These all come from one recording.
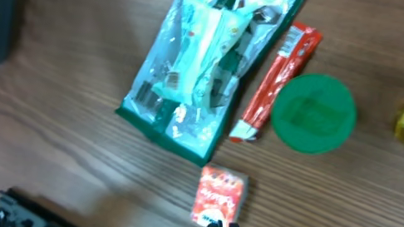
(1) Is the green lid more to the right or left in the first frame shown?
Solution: right
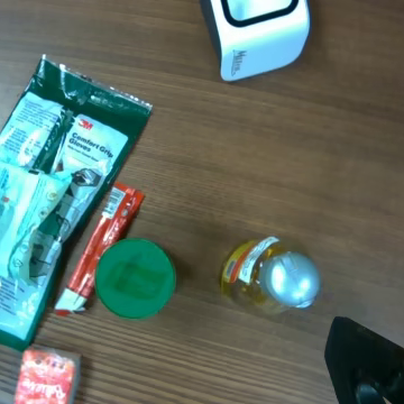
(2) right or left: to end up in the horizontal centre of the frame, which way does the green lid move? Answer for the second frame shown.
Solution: right
